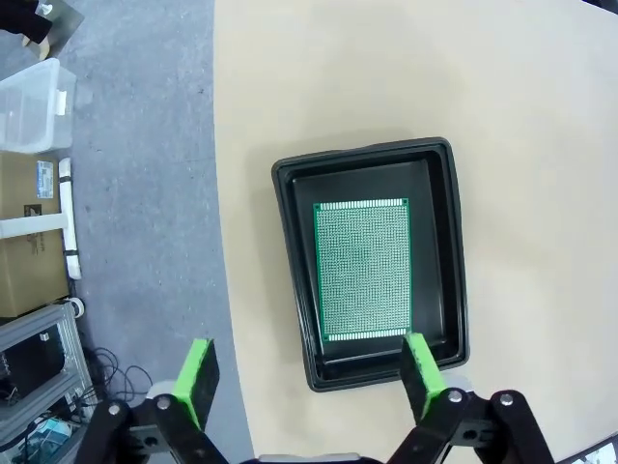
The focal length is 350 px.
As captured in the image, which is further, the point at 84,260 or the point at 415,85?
the point at 84,260

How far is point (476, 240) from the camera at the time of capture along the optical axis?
0.285 metres

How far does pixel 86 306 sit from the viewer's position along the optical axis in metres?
1.239

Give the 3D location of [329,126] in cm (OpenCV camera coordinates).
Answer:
(1.7, -9.1, 27.7)

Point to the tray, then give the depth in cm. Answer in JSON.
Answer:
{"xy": [451, 243], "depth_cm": 26.0}

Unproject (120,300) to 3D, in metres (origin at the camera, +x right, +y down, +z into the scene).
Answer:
(-0.752, 0.252, 1.228)

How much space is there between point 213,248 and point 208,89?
56.4 cm

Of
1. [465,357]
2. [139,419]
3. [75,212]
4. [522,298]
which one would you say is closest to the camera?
[139,419]

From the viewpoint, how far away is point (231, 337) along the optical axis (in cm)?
121.7

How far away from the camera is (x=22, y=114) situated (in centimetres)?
95.3

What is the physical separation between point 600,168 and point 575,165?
0.042m

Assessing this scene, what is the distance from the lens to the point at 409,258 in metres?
0.286

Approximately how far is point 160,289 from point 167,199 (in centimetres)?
33.6

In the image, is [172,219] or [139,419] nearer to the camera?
[139,419]

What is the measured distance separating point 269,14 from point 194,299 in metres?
1.105

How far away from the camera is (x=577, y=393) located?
0.992 feet

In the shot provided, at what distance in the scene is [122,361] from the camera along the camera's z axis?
1.263 meters

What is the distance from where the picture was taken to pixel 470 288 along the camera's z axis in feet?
0.952
